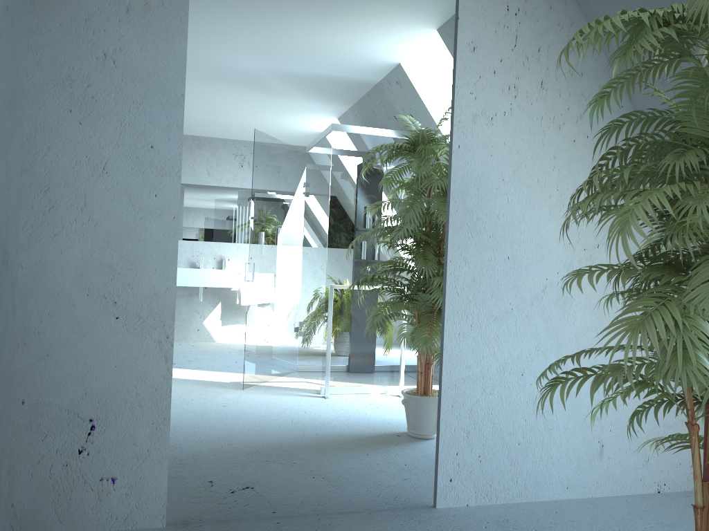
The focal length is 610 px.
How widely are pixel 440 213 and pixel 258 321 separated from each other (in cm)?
89

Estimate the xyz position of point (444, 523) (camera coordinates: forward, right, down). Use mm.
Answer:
(2456, 359, 1032)

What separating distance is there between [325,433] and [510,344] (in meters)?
0.89

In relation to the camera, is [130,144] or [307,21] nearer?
[130,144]

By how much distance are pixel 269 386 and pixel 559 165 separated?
1591 mm

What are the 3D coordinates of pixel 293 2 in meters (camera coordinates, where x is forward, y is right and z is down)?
(2.43, -0.24, -1.04)

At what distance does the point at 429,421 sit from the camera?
103 inches

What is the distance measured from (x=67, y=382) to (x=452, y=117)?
6.03ft

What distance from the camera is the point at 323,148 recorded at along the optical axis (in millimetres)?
2469

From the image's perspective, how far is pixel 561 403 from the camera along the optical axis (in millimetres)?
2761

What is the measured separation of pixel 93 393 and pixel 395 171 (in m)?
1.45

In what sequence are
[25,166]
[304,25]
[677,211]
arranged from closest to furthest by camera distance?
1. [677,211]
2. [25,166]
3. [304,25]

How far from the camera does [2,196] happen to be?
194 centimetres

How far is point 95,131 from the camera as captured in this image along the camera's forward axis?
7.30ft

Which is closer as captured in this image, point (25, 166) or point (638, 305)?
point (638, 305)

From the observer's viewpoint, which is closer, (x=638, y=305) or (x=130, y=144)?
(x=638, y=305)

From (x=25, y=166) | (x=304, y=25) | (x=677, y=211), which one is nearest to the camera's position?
(x=677, y=211)

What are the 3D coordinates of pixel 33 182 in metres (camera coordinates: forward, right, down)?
(2.17, -1.13, -0.29)

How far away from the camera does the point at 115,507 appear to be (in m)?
2.26

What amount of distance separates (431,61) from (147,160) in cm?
123

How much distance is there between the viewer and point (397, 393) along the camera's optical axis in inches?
101

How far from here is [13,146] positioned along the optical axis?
2038 millimetres

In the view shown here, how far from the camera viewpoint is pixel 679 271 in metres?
1.77
